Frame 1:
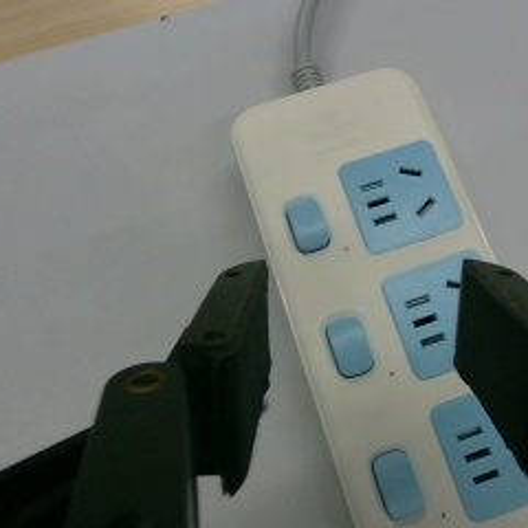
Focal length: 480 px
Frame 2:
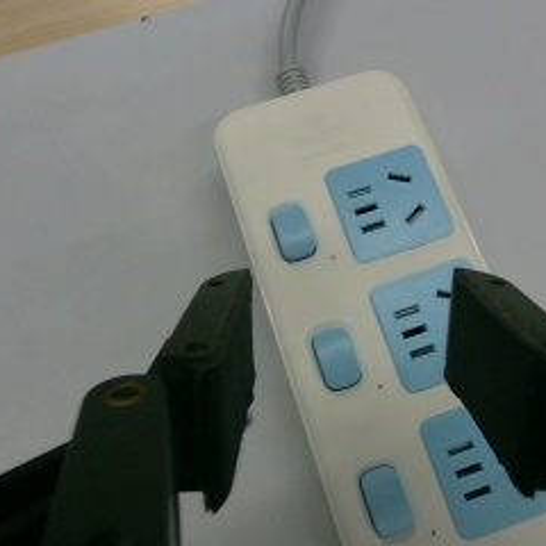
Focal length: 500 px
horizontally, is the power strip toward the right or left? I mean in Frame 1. Right.
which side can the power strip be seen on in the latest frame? Right.
